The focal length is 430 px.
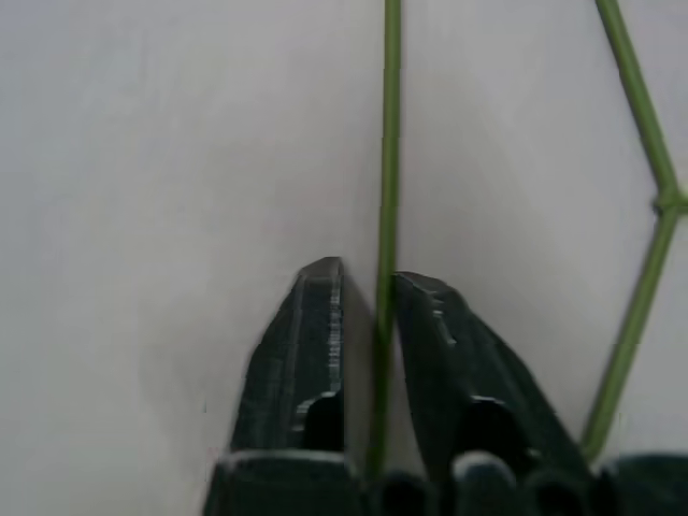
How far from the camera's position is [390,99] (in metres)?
0.11

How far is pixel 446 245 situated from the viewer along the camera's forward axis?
0.351ft

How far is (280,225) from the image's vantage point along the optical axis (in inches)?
4.18

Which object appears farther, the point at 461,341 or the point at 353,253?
the point at 353,253

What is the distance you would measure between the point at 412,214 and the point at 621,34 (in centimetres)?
7.7

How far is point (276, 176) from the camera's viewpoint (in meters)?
0.11

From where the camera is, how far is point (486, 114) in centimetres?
11.4

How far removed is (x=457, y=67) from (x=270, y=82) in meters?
0.05

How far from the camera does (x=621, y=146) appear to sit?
117 mm

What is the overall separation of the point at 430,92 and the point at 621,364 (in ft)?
0.28

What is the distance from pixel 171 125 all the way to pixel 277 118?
28 millimetres

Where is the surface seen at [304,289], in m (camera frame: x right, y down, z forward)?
(-0.006, 0.006, 0.078)

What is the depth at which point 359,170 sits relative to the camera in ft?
0.35

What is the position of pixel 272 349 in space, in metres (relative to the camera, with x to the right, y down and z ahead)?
(-0.010, 0.014, 0.066)

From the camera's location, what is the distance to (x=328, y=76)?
0.11 m

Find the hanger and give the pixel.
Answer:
(387, 139)
